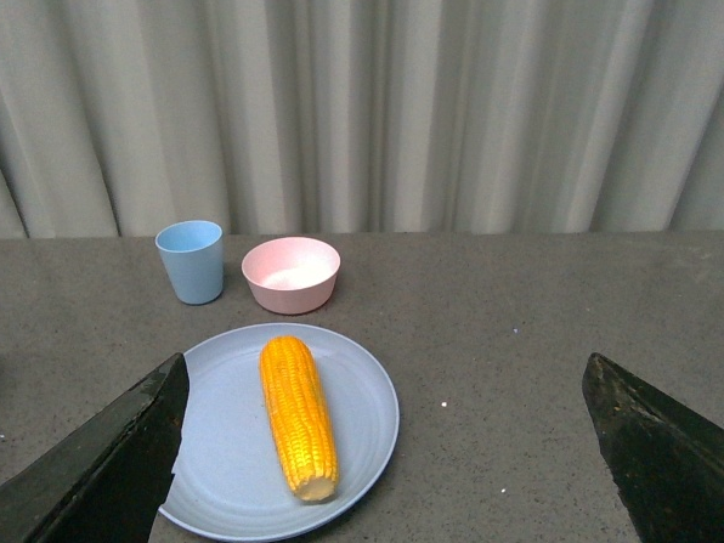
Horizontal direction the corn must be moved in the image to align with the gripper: right.
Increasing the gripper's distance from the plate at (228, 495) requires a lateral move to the right.
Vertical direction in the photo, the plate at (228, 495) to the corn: up.
